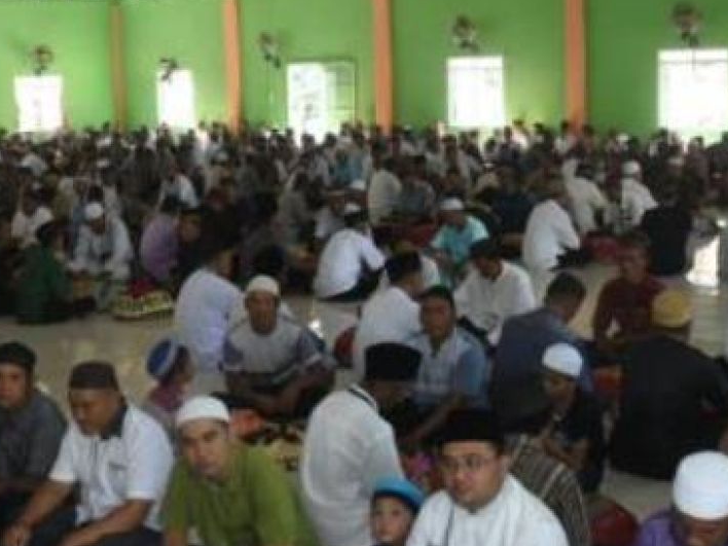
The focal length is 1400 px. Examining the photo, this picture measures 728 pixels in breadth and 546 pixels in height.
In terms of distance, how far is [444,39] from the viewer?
80.7 ft

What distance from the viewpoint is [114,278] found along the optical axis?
1292 centimetres

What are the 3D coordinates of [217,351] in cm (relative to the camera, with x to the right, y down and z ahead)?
(-98, 52, 938)

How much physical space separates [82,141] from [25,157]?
439cm

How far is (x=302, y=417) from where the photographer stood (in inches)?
323

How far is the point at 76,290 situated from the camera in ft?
40.9

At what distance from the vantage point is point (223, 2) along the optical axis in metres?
29.0

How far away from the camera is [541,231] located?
12649mm

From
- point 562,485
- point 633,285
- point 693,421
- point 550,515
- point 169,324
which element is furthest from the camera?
point 169,324

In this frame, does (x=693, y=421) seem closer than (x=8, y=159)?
Yes

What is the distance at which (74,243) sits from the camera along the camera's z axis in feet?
44.5

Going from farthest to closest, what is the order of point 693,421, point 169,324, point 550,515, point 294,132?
1. point 294,132
2. point 169,324
3. point 693,421
4. point 550,515

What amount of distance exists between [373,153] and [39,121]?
13.2 meters

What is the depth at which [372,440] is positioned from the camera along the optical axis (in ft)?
19.4

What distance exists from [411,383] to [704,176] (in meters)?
11.4

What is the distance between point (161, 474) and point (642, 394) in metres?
2.55

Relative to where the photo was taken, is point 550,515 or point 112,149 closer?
point 550,515

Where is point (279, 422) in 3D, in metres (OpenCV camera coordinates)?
(-0.49, 0.86, 8.09)

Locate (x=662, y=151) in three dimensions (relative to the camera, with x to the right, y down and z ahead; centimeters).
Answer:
(407, -165, 1916)

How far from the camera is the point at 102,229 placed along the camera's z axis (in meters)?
13.3

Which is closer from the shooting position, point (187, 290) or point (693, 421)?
point (693, 421)

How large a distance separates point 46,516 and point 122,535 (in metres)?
0.45

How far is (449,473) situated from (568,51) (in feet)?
61.9
